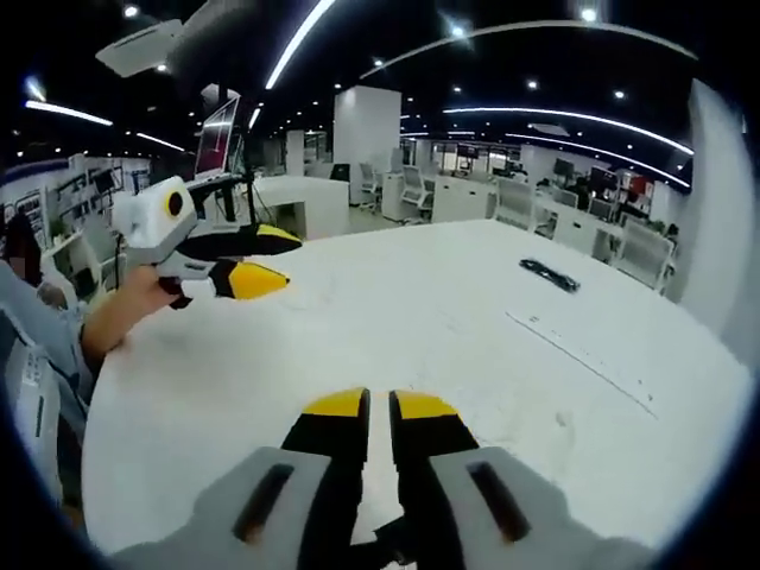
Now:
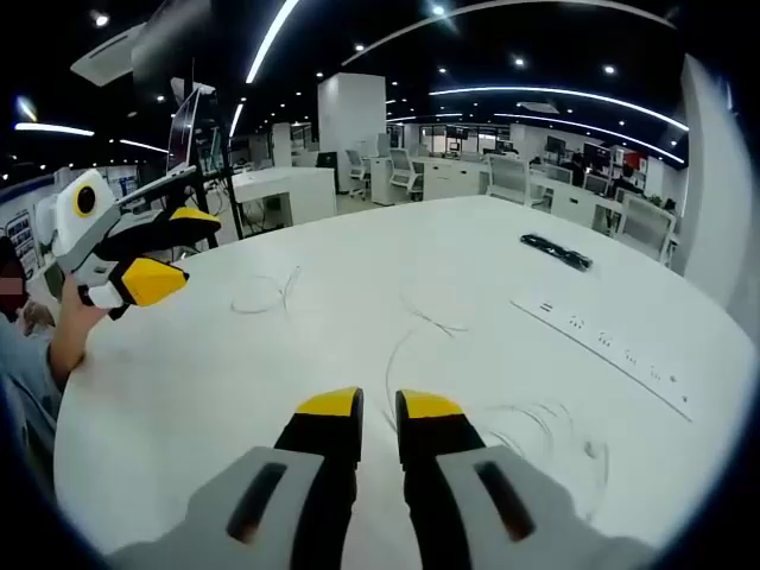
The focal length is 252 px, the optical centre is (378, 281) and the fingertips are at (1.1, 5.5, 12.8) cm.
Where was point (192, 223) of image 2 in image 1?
[277, 240]
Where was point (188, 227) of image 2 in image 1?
[272, 242]
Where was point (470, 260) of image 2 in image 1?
[477, 280]
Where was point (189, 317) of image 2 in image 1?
[225, 313]
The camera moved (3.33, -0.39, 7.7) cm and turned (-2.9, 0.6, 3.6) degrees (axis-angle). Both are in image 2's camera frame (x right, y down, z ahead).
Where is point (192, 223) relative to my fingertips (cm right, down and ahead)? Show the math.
Same point in image 1: (277, 240)
Lens distortion: too large to triangulate
Depth by eye ≈ 15.0 cm
Right of the camera ≈ -14.2 cm
Down from the camera ≈ -4.5 cm
Offset = (right, down, depth) - fingertips = (-14.2, -4.5, 15.0) - (1.1, 5.5, 12.8) = (-15.3, -10.0, 2.2) cm
Between the fingers? no
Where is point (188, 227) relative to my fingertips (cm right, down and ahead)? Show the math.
Same point in image 1: (272, 242)
Lens distortion: too large to triangulate
Depth by eye ≈ 14.9 cm
Right of the camera ≈ -14.7 cm
Down from the camera ≈ -4.2 cm
Offset = (right, down, depth) - fingertips = (-14.7, -4.2, 14.9) - (1.1, 5.5, 12.8) = (-15.8, -9.7, 2.1) cm
Between the fingers? no
